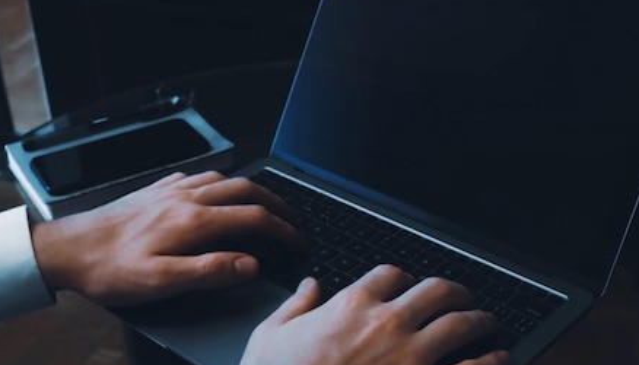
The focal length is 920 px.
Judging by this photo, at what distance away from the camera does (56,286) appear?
738mm

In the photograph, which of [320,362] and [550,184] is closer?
[320,362]

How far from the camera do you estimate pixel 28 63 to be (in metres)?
2.36

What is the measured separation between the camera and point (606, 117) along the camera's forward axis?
69 cm

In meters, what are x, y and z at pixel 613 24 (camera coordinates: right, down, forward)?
(0.22, -0.12, 0.69)

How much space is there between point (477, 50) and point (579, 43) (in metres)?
0.09

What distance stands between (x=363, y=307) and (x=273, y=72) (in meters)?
0.62

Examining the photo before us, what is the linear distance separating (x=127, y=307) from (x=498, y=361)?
0.28 metres

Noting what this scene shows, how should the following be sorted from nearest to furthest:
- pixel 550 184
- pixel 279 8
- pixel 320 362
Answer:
pixel 320 362, pixel 550 184, pixel 279 8

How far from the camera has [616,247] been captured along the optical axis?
681 millimetres

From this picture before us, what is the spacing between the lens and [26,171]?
35.2 inches

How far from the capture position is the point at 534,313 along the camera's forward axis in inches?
26.2

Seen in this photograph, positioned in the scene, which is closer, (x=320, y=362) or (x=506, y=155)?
(x=320, y=362)

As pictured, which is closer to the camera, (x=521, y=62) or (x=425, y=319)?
(x=425, y=319)

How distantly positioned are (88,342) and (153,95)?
41 cm

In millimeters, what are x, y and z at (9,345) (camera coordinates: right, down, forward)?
(-301, 158, 891)

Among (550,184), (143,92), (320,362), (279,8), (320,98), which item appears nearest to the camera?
(320,362)

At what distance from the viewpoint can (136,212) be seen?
2.41 feet

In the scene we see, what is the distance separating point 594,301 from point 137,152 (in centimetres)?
46

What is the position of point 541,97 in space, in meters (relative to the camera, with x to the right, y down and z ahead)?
(0.17, -0.07, 0.72)

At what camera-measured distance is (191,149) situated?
92 cm

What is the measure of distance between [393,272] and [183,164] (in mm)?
319

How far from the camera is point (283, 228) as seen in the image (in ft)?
2.37
